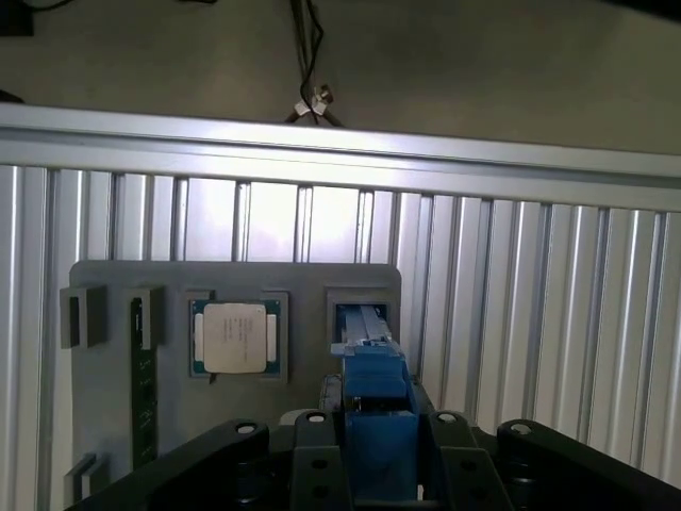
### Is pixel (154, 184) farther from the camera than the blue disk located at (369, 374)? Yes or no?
yes

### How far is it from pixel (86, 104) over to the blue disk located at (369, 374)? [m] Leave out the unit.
1.21

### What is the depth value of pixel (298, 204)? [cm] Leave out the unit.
27

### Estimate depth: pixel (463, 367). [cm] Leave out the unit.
28

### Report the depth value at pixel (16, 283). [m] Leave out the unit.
0.26

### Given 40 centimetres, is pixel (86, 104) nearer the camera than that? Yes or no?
no

